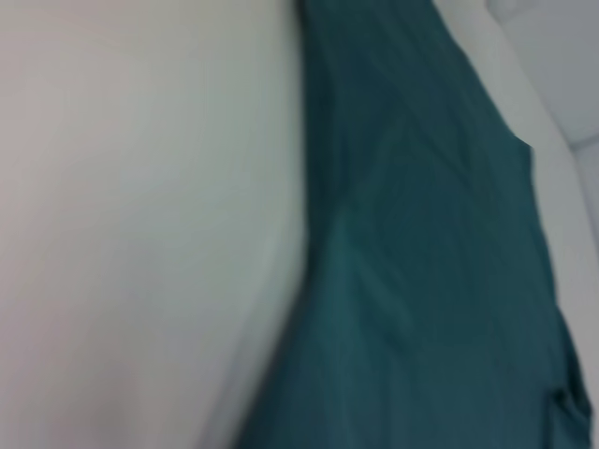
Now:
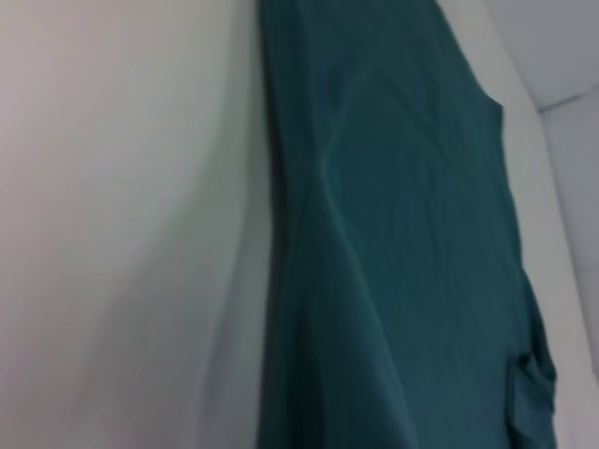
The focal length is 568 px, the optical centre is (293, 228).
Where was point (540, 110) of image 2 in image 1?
[572, 147]
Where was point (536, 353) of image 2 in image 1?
[573, 390]
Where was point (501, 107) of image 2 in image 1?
[530, 147]
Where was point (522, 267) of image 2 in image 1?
[557, 304]
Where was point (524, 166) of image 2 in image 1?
[556, 203]
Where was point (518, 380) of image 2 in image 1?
[554, 415]
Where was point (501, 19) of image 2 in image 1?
[528, 61]
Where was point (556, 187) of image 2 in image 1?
[590, 222]
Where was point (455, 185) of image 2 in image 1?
[487, 227]
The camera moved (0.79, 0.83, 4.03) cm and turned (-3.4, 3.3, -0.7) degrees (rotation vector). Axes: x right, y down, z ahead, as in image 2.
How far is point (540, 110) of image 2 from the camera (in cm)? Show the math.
Match in image 1: (572, 147)
Lens distortion: small
Corrected for the turn = (572, 147) rotated by (3.4, -3.3, 0.7) degrees = (536, 118)
Disparity in y = 118 - 110 = 8 px, too small to triangulate
Depth ≈ 121.3 cm
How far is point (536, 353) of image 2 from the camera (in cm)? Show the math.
Match in image 1: (573, 390)
Lens distortion: small
Corrected for the turn = (573, 390) rotated by (3.4, -3.3, 0.7) degrees = (528, 354)
Disparity in x = 528 - 536 = -8 px, too small to triangulate
Depth ≈ 59.3 cm
